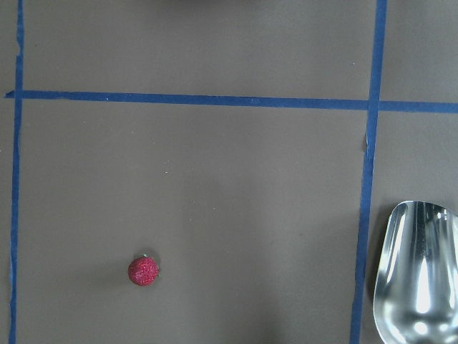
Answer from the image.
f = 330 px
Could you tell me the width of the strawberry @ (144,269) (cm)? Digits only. 3.0
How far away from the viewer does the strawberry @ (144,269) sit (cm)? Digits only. 35.6
